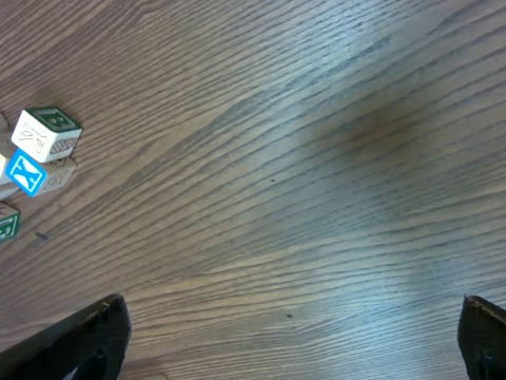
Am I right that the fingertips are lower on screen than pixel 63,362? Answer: No.
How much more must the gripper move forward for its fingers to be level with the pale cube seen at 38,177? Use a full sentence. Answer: The fingertips would come level with the pale cube seen at 38,177 after a forward move of 17.2 centimetres.
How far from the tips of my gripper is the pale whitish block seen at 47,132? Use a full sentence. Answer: Right now, the pale whitish block seen at 47,132 is 25.2 centimetres from the gripper tips.
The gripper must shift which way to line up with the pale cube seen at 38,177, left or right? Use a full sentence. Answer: The side of the gripper that the pale cube seen at 38,177 is on is the left.
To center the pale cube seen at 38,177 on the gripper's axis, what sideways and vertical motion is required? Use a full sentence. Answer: Aligning the claw with the pale cube seen at 38,177 in the end effector's frame takes 20.0 centimetres to the left and 3.2 centimetres down.
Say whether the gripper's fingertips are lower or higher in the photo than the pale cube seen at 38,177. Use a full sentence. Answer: The gripper's fingertips are lower in the photo.
